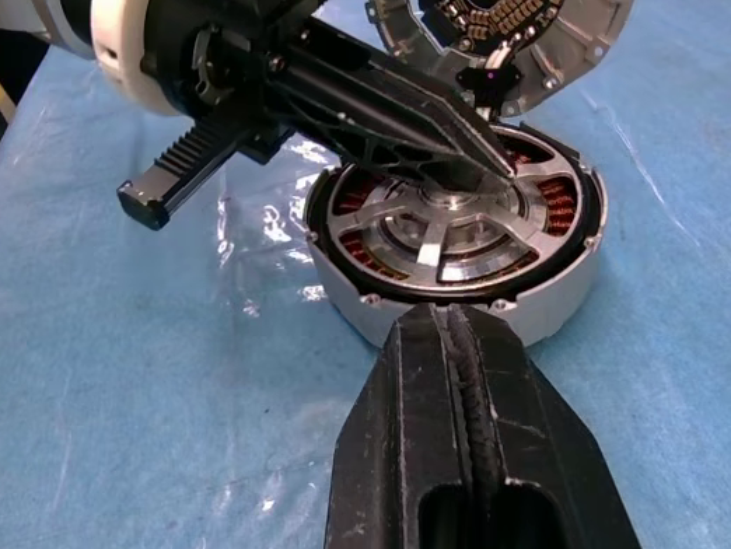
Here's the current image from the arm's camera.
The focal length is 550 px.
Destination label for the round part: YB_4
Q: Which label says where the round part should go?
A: The round part should go to YB_4.
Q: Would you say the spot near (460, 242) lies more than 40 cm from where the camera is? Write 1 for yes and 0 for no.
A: 0
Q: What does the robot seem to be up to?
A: It seems to be working on an opened-up motor-like device, with a black gripper reaching over its middle.
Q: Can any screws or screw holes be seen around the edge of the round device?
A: Yes, several around the rim.
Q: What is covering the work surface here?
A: The surface is covered with a wrinkled blue sheet that has shiny, plastic-like patches.
